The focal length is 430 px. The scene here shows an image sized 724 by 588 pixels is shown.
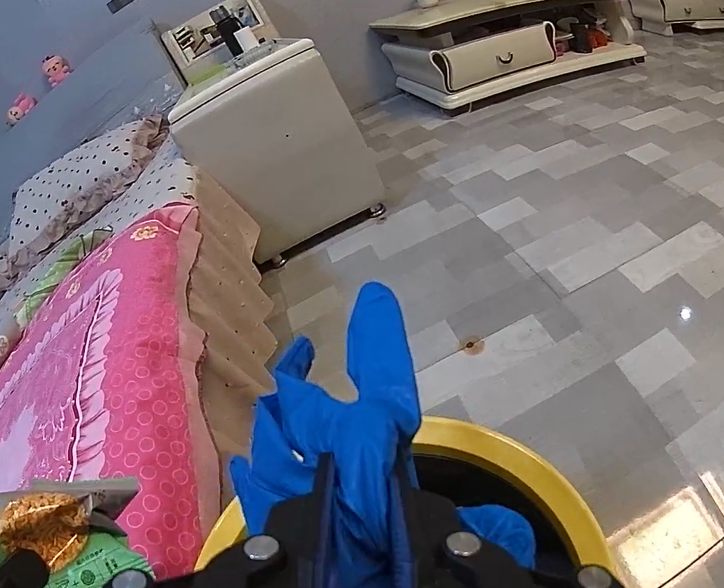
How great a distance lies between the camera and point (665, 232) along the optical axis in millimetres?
890

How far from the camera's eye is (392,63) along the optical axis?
2.09m

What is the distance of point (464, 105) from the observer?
1757 mm

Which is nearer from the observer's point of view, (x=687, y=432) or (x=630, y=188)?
(x=687, y=432)

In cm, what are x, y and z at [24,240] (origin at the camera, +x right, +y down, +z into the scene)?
(-137.3, -28.4, 135.1)

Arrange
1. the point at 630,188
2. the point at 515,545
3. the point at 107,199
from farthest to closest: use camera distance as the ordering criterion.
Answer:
the point at 107,199 → the point at 630,188 → the point at 515,545

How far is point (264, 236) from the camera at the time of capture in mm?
1285

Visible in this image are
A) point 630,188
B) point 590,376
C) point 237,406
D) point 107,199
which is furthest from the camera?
point 107,199

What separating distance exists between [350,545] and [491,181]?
1.34 m

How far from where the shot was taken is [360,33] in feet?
6.57

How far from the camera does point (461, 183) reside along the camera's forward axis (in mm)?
1342

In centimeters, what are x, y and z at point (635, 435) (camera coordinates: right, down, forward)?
(47.5, 22.6, 59.9)

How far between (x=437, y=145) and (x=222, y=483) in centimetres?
151.7

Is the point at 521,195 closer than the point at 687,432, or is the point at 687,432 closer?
the point at 687,432

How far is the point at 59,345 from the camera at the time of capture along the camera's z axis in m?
0.50

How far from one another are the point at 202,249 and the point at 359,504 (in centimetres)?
73.7

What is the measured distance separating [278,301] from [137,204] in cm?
49.9

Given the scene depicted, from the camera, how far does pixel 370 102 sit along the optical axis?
2.25 metres

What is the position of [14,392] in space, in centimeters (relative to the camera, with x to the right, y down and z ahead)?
(-58.4, 13.9, 52.8)

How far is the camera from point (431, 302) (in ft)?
3.31

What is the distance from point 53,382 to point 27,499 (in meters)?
0.41

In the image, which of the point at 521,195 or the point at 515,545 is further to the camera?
the point at 521,195

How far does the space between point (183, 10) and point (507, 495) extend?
2301 millimetres
